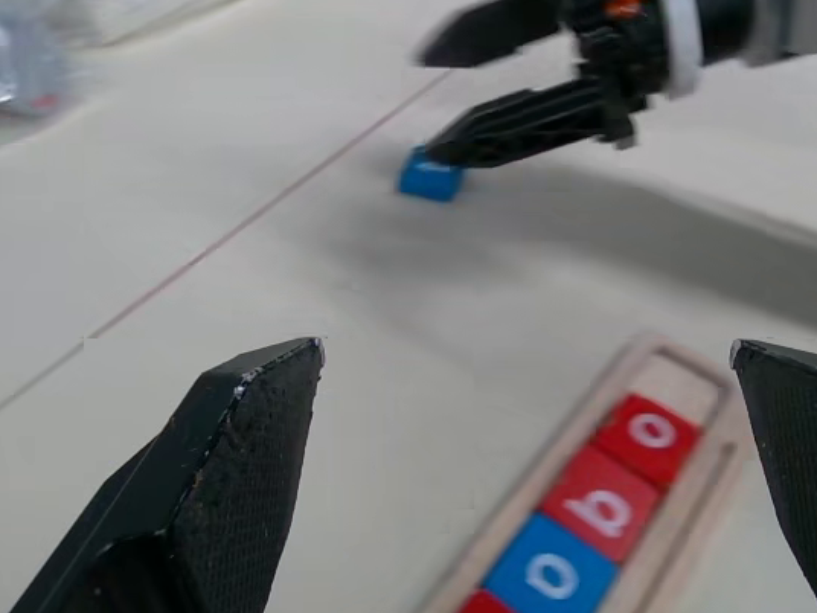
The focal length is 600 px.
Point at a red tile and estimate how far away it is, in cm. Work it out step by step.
Location: (598, 500)
Edges: (562, 476), (642, 529)
Apparent span = √((642 - 562)² + (529 - 476)²) = 96 px
Real span ≈ 3.1 cm
Distance = focal length · real span / apparent span = 600 · 3.1 / 96 = 19.4 cm
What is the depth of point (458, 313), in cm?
26.0
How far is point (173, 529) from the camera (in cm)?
5.7
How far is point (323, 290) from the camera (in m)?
0.259
